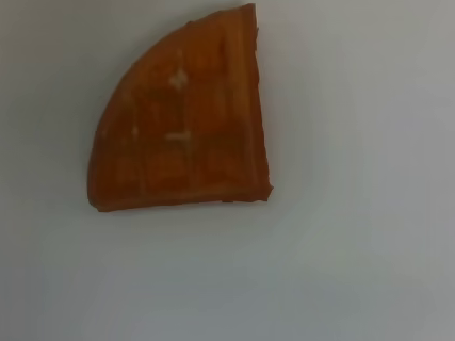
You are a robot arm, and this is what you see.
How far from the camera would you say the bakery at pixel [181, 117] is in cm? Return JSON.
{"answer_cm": 28.4}
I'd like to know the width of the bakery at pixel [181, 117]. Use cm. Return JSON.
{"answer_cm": 7.1}
